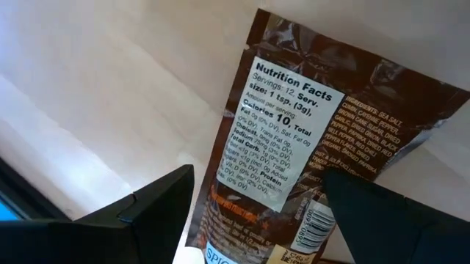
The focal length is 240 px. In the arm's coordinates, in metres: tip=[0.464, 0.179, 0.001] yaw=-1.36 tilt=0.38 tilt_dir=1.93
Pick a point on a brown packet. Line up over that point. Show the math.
Brown packet: at (294, 147)
Where the gripper would land: (259, 175)
Error right in the picture ≈ 0.015 m
Error up in the picture ≈ 0.017 m
Picture right, in the arm's axes = (cos(yaw), sin(yaw)) = (cos(-1.36), sin(-1.36)) = (0.209, -0.978)
Picture up, in the arm's axes = (-sin(yaw), cos(yaw)) = (0.978, 0.209)
Move = error right × picture right + error up × picture up = 0.015 × (0.209, -0.978) + 0.017 × (0.978, 0.209) = (0.020, -0.011) m
Goal = tip + move = (0.464, 0.179) + (0.020, -0.011) = (0.484, 0.168) m
Distance to move = √(0.020² + (-0.011)²) = 0.023 m
Already lined up (within 0.02 m)? 0.023 ≥ 0.02, so no
